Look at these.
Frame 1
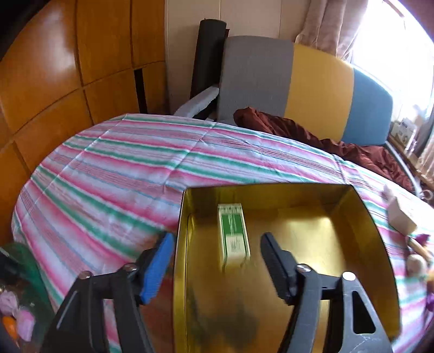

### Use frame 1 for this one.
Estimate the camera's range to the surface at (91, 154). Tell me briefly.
13.5 in from the camera.

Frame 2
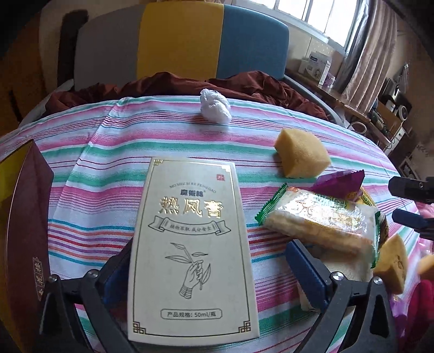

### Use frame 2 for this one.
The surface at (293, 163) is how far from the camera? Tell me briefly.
Roughly 6.5 in from the viewpoint.

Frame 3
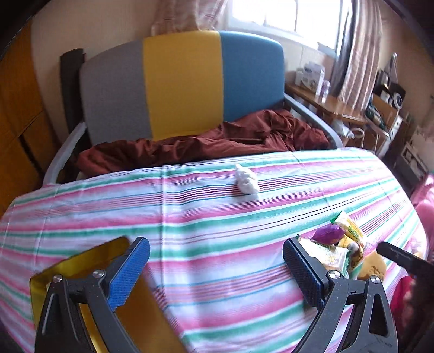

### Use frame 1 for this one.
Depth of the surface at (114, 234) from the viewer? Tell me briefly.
About 8.1 in.

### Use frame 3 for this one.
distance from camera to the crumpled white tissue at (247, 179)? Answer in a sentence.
I'd estimate 12.2 in.

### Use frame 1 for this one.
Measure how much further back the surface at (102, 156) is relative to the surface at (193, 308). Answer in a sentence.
The surface at (102, 156) sits 7.4 in further back.

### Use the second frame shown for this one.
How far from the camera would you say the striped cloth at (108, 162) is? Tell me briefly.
6.0 in from the camera.

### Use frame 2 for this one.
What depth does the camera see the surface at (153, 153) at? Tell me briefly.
Around 6.5 in.

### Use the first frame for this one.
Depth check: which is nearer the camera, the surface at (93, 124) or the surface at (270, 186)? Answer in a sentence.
That's the surface at (270, 186).

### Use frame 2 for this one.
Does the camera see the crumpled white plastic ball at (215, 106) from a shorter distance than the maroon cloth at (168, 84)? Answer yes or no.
yes

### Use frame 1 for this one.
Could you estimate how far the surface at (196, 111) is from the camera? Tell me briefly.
Somewhere near 23.5 in.

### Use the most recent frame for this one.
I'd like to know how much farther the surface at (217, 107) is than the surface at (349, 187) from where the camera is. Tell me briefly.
About 16.2 in.

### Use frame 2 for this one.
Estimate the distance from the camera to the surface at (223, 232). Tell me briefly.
About 3.0 in from the camera.

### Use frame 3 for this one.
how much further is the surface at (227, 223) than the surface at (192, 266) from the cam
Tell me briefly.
Close to 1.9 in.

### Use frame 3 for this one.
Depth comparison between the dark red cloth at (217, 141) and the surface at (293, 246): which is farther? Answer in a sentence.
My answer is the dark red cloth at (217, 141).

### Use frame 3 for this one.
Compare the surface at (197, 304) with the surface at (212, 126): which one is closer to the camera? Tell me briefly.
The surface at (197, 304), by the look of it.

